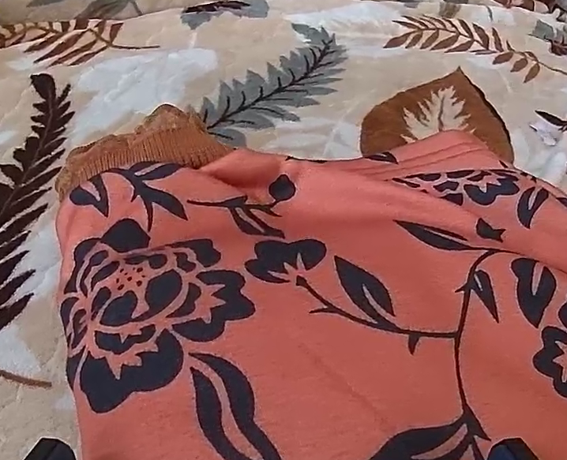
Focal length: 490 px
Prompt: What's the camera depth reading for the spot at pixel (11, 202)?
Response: The camera is 23.5 centimeters from the spot at pixel (11, 202).

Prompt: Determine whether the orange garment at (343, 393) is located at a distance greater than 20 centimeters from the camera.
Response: no

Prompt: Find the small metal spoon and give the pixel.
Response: This image doesn't seem to have a small metal spoon in it.

